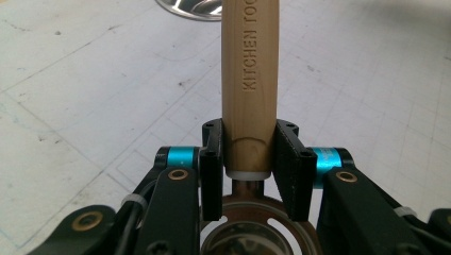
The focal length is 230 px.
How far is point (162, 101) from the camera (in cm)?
21.4
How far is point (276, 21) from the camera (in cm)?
8.5
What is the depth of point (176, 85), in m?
0.23
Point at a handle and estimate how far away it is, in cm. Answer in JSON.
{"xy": [249, 15], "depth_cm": 8.4}
